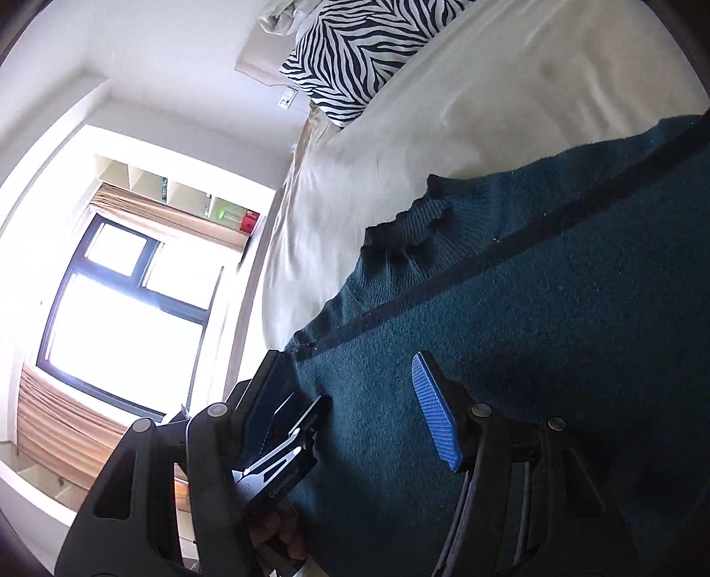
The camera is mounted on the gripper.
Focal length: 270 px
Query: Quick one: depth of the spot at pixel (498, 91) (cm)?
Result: 17.2 centimeters
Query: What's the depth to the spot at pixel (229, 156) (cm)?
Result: 173.0 centimeters
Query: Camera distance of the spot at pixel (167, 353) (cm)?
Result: 200.2 centimeters
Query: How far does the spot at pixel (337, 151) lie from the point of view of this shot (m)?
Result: 0.537 meters
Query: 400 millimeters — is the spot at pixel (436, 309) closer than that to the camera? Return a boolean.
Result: true
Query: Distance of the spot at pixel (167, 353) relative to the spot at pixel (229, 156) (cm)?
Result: 172.5 centimeters
